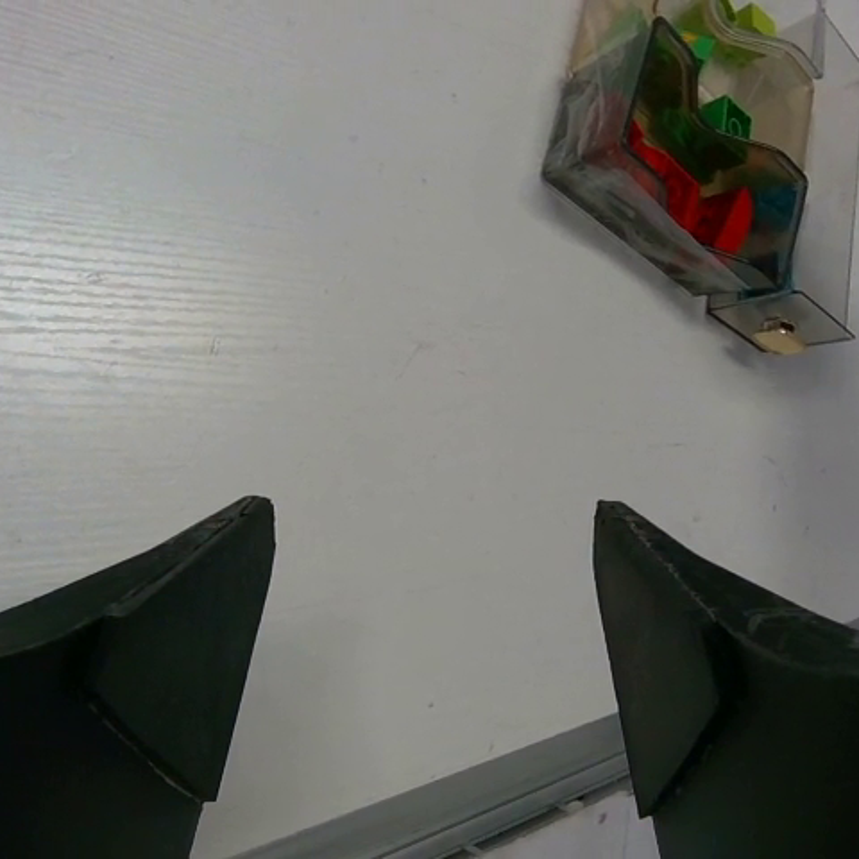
### Is the gripper more to the left than the small green brick at column 722, row 115 is?
A. Yes B. No
A

### How far is the small green brick at column 722, row 115 in front of your fingers, counting only the gripper's forward direction?
A. 171 millimeters B. 1583 millimeters C. 754 millimeters D. 359 millimeters
D

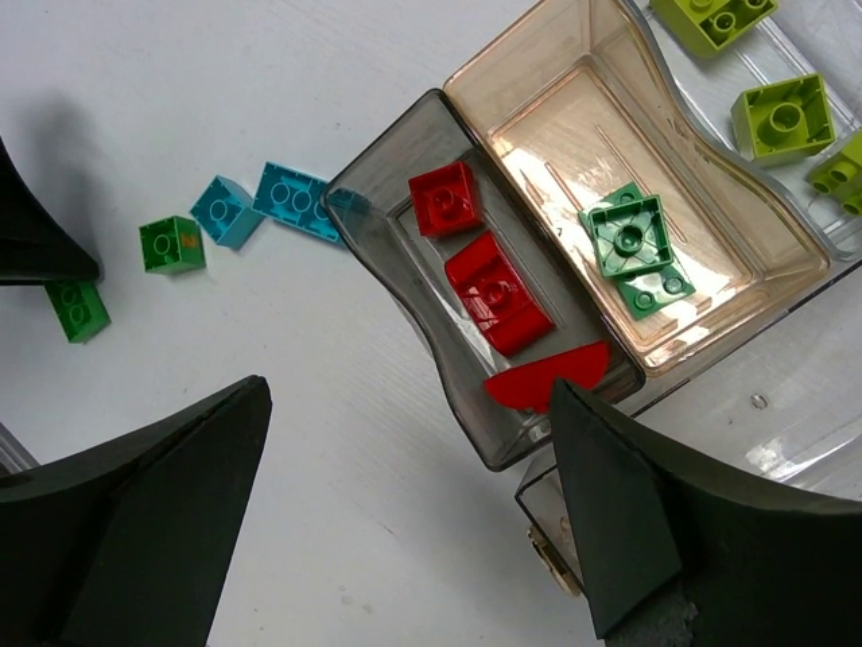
### Is the gripper more to the left than the green lego at column 783, row 120 is?
A. Yes B. No
A

### How far is the small green brick at column 171, row 245 in front of your fingers, counting only the gripper's forward direction?
A. 179 millimeters B. 358 millimeters
A

